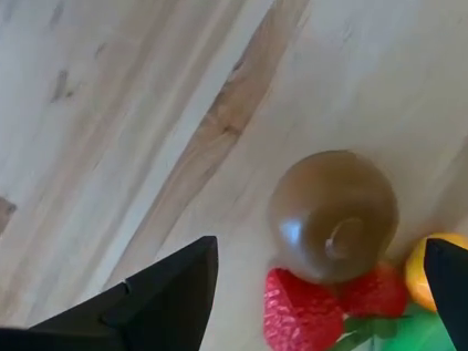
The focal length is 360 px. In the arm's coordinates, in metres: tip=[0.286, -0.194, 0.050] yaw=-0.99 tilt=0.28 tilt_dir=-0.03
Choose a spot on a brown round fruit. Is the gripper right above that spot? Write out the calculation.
Brown round fruit: pixel (332, 216)
Where the gripper would land: (312, 244)
Error right in the image: about 0.007 m
Error up in the image: about 0.010 m
Image right, in the arm's axes = (cos(yaw), sin(yaw)) = (cos(-0.99), sin(-0.99)) = (0.549, -0.836)
Image up, in the arm's axes = (-sin(yaw), cos(yaw)) = (0.836, 0.549)
Move = error right * image right + error up * image up = 0.007 * (0.549, -0.836) + 0.010 * (0.836, 0.549) = (0.012, 0.000) m
Goal = tip + move = (0.286, -0.194) + (0.012, 0.000) = (0.298, -0.194) m
Length of the move = sqrt(0.012^2 + 0.000^2) = 0.012 m
Lined up (within 0.02 m)? 0.012 < 0.02, so yes
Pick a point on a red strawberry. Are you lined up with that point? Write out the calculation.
Red strawberry: pixel (302, 317)
Where the gripper would land: (312, 244)
Error right in the image: about -0.001 m
Error up in the image: about -0.028 m
Image right, in the arm's axes = (cos(yaw), sin(yaw)) = (cos(-0.99), sin(-0.99)) = (0.549, -0.836)
Image up, in the arm's axes = (-sin(yaw), cos(yaw)) = (0.836, 0.549)
Move = error right * image right + error up * image up = -0.001 * (0.549, -0.836) + (-0.028) * (0.836, 0.549) = (-0.024, -0.015) m
Goal = tip + move = (0.286, -0.194) + (-0.024, -0.015) = (0.262, -0.209) m
Length of the move = sqrt((-0.024)^2 + (-0.015)^2) = 0.028 m
Lined up (within 0.02 m)? 0.028 >= 0.02, so no
